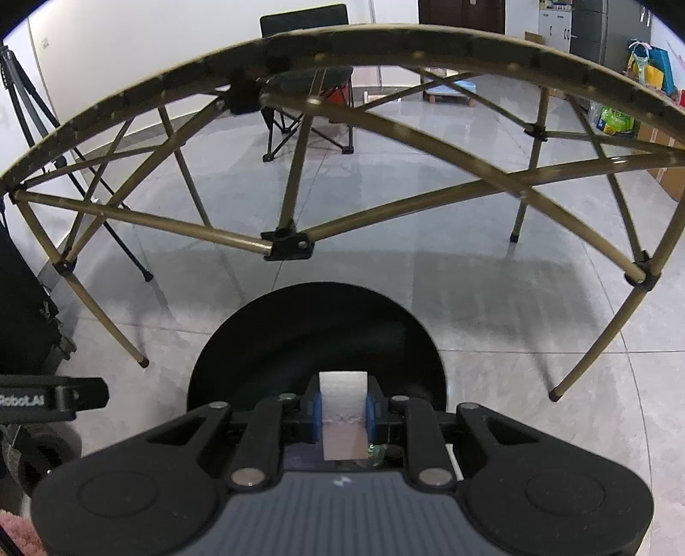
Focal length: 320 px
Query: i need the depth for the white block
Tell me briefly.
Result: About 11.7 cm.
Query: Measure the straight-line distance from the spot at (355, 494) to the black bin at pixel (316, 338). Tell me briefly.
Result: Approximately 31.3 cm.
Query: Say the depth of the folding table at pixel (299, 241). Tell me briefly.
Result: Maybe 28.8 cm.
